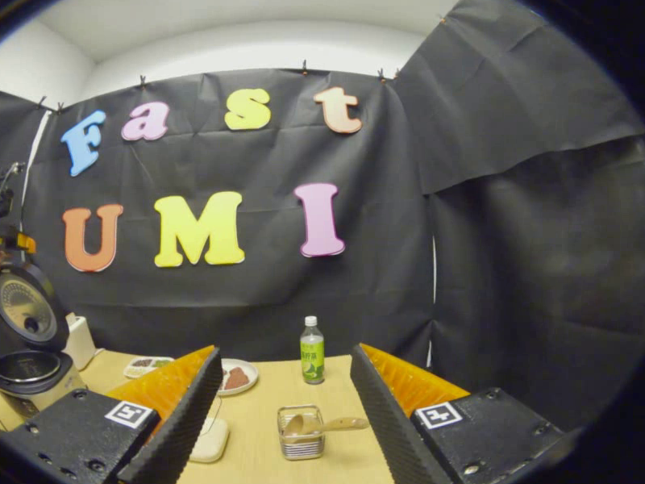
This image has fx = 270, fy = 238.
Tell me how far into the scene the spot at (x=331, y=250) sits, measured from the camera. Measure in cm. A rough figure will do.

It's about 96cm away.

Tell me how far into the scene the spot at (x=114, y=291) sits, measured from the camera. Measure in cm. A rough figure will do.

It's about 75cm away.

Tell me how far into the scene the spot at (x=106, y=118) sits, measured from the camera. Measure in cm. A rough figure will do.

It's about 75cm away.

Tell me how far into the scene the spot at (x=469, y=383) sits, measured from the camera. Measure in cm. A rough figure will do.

It's about 72cm away.

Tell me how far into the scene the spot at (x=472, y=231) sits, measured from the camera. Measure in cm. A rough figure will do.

It's about 78cm away.

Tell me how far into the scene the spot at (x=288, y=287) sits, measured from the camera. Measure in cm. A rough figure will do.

It's about 93cm away.

